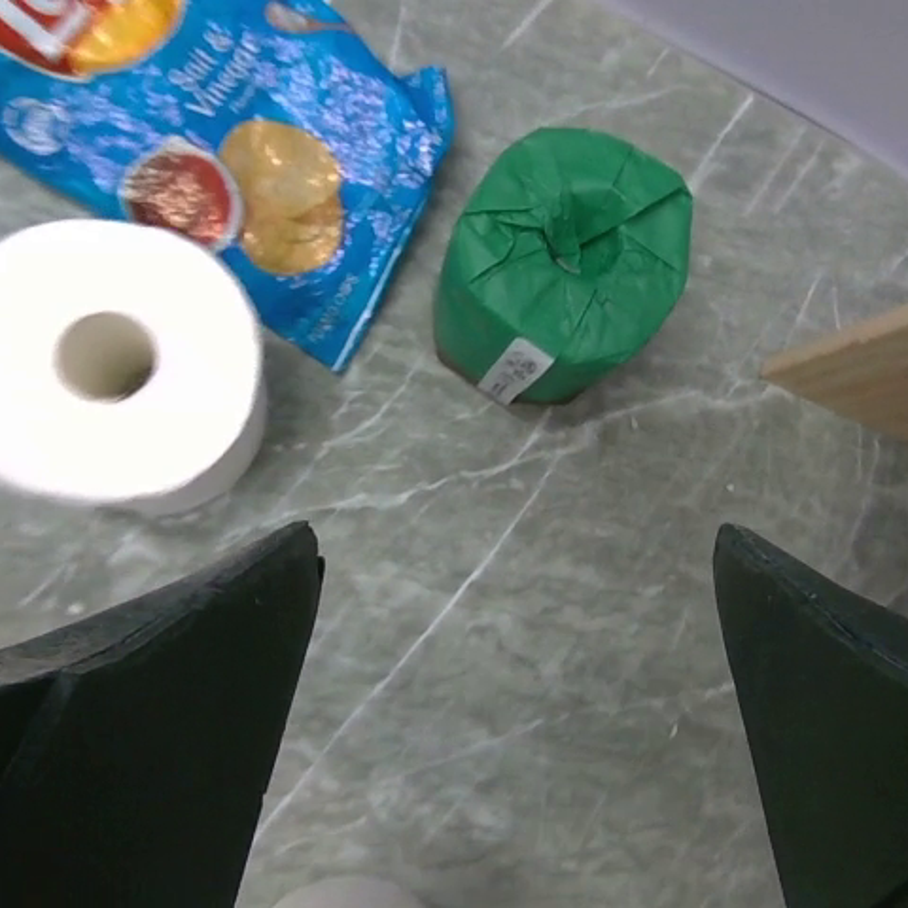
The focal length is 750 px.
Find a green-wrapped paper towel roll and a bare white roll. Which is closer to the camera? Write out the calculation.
Green-wrapped paper towel roll: pixel (566, 265), depth ≈ 33.4 cm
Bare white roll: pixel (99, 341), depth ≈ 28.7 cm
Comparison: 28.7 < 33.4
Closer to the camera: bare white roll
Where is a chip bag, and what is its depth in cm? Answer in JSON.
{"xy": [237, 123], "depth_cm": 37.3}
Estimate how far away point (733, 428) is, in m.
0.480
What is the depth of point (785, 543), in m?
0.482
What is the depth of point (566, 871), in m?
0.413
